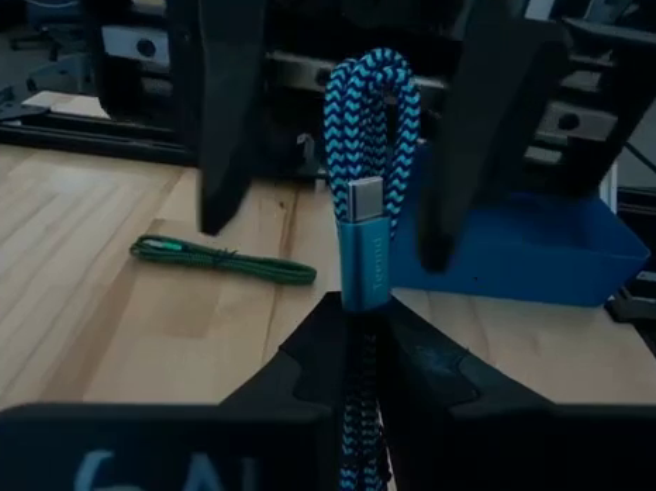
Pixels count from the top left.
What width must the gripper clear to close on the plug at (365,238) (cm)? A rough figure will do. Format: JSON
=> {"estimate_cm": 1}
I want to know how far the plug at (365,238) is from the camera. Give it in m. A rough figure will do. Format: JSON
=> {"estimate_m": 0.09}
